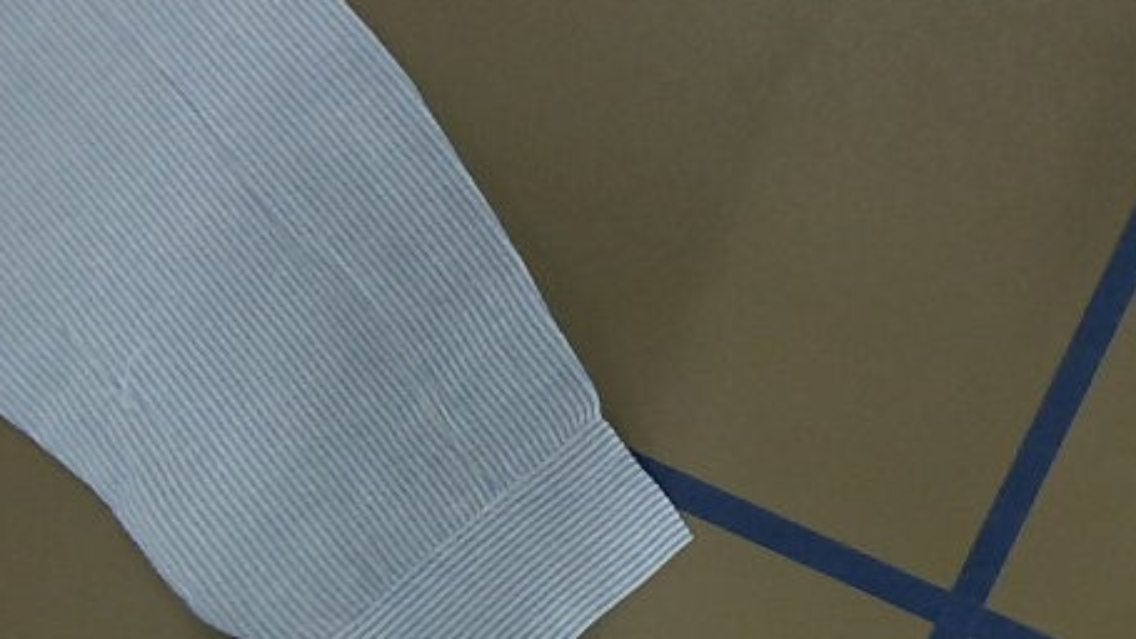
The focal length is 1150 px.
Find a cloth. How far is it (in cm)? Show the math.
Position in the image: (151, 203)
Edge pixels: (4, 416), (399, 71)
Span in the image = √((399 − 4)² + (416 − 71)²) = 524 px
True span ≈ 14.7 cm
Distance = focal length × true span / span in the image = 1150 × 14.7 / 524 = 32.3 cm
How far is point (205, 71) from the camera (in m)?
0.319
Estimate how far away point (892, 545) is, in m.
0.322
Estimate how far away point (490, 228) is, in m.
0.319
